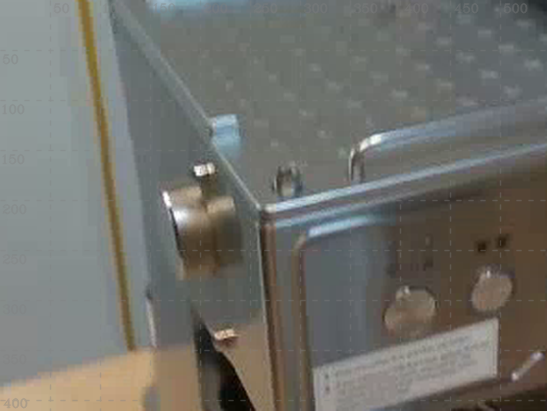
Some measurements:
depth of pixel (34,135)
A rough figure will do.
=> Approx. 47 in.
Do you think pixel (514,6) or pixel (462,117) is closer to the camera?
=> Pixel (462,117).
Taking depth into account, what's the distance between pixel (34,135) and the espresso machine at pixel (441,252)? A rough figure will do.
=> Approx. 35 in.
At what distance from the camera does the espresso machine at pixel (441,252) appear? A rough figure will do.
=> Approx. 15 in.
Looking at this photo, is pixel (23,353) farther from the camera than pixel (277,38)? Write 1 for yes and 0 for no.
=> 1
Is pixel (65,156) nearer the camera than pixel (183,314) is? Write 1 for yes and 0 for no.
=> 0
